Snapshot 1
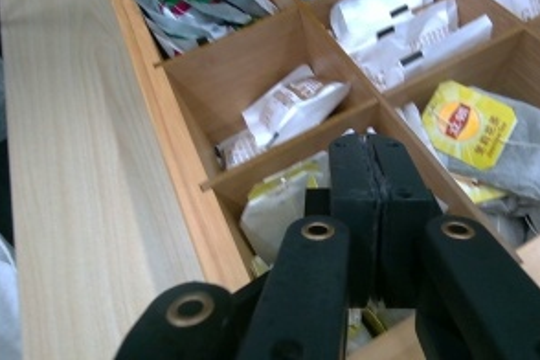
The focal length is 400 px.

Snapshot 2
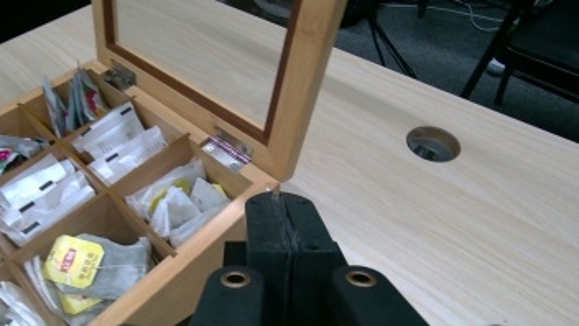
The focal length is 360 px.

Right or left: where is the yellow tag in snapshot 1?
Right

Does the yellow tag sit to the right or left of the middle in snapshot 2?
Left

